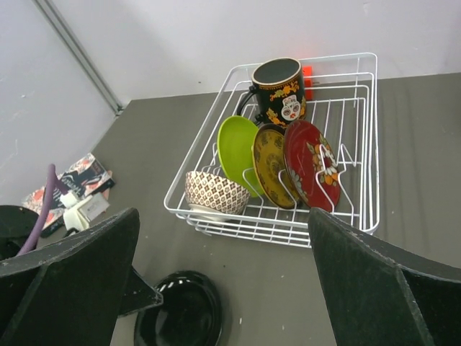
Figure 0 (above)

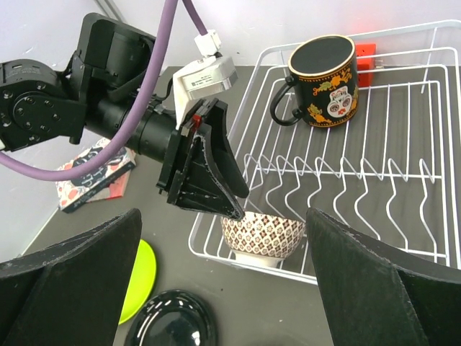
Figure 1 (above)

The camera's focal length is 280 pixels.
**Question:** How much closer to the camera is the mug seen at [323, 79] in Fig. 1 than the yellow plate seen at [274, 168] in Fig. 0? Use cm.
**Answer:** 7.1

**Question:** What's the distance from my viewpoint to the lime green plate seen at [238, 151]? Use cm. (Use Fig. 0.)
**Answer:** 49.6

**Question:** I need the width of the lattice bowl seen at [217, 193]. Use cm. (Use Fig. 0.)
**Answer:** 9.9

